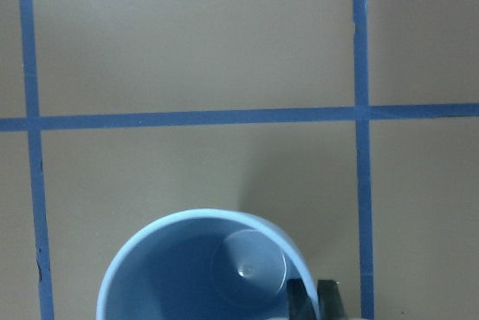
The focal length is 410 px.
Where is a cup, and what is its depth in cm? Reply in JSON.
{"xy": [165, 303], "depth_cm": 18.5}
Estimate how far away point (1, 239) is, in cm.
30.4
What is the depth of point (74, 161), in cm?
29.8
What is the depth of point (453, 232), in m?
0.296
